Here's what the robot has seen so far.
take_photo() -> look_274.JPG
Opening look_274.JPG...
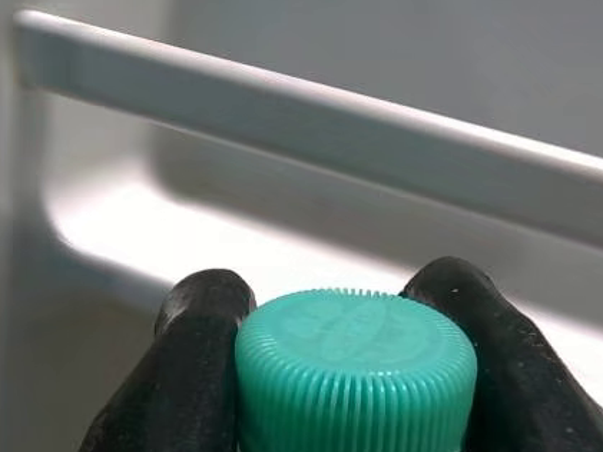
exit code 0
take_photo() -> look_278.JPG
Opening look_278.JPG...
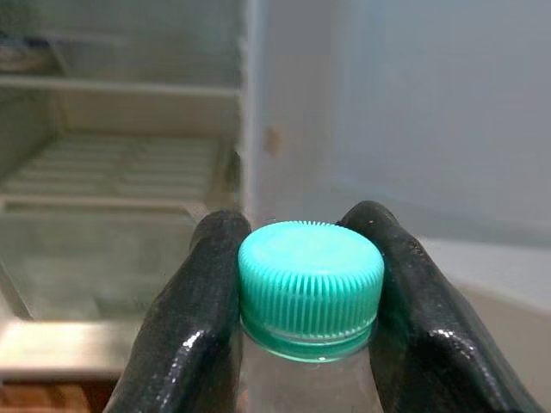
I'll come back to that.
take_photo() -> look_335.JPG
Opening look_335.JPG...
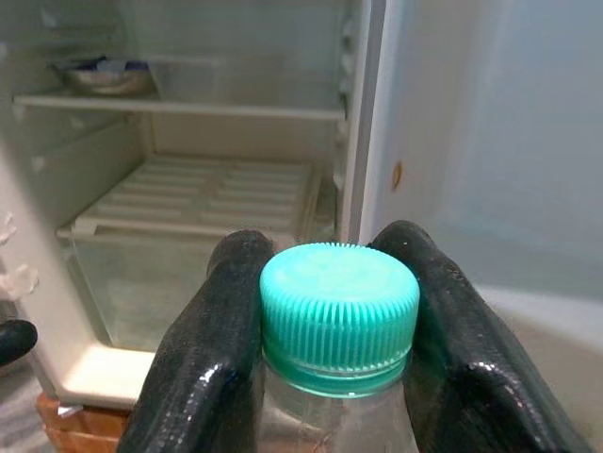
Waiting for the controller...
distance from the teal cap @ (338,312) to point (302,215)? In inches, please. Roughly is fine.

19 inches

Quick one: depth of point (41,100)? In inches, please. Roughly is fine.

19 inches

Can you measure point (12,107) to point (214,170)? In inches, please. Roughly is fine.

12 inches

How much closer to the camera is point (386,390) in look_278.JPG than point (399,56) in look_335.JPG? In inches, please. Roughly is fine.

4 inches

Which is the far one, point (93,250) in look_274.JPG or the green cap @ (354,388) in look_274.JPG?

point (93,250) in look_274.JPG

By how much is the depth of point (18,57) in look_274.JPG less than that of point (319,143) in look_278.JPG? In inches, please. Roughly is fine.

5 inches

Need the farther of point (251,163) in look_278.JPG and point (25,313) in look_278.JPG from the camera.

point (25,313) in look_278.JPG

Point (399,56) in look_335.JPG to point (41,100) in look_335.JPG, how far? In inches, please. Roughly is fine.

20 inches

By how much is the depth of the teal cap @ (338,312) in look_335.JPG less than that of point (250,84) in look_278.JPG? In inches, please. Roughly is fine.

4 inches

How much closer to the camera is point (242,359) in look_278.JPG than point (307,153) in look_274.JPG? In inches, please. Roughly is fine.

2 inches

